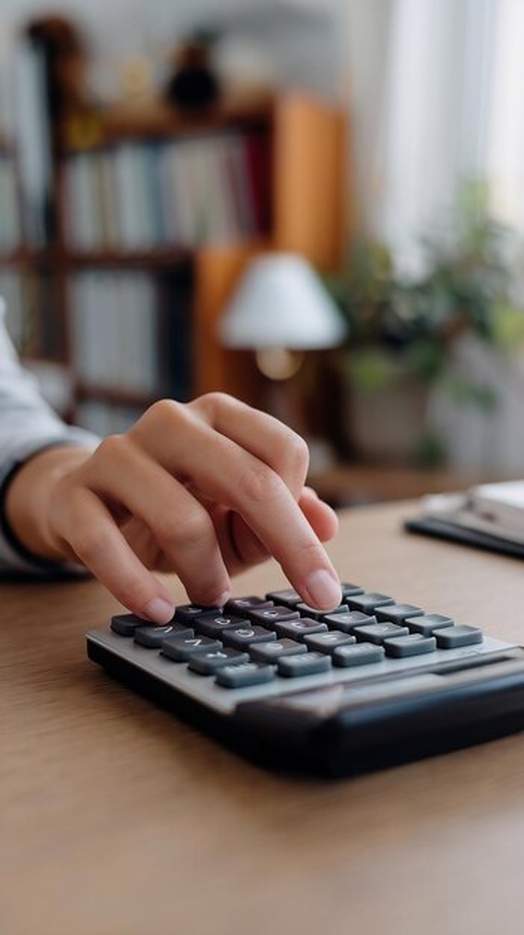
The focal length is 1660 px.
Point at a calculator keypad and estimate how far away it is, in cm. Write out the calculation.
Location: (296, 637)
Opposite edges: (114, 631), (481, 634)
Span in pixels = √((481 - 114)² + (634 - 631)²) = 367 px
Real span ≈ 12.0 cm
Depth = focal length × real span / span in pixels = 1660 × 12.0 / 367 = 54.3 cm
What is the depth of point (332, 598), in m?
0.554
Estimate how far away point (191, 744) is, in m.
0.527
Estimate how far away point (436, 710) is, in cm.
52.3
